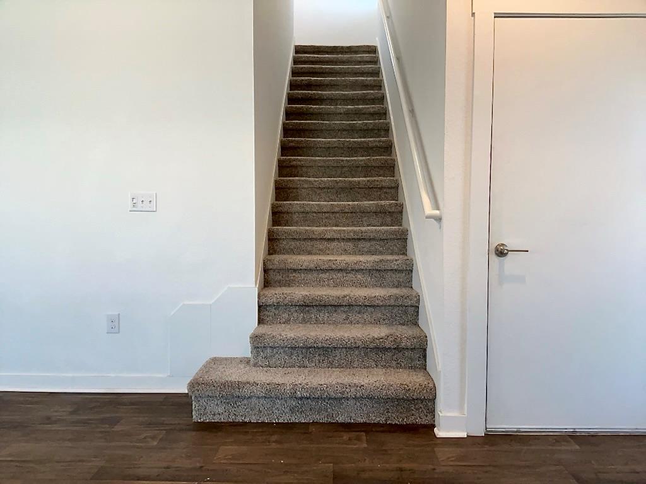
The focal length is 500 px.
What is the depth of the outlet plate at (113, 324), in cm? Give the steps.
Edge pixels: (113, 313), (113, 334)
Actual span: about 12.3 cm
Span in the image = 334 - 313 = 21 px
Depth = focal length * actual span / span in the image = 500 * 12.3 / 21 = 292.9 cm
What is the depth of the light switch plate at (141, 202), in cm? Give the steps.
Edge pixels: (129, 202), (156, 202)
Actual span: about 16.0 cm
Span in the image = 156 - 129 = 27 px
Depth = focal length * actual span / span in the image = 500 * 16.0 / 27 = 296.3 cm
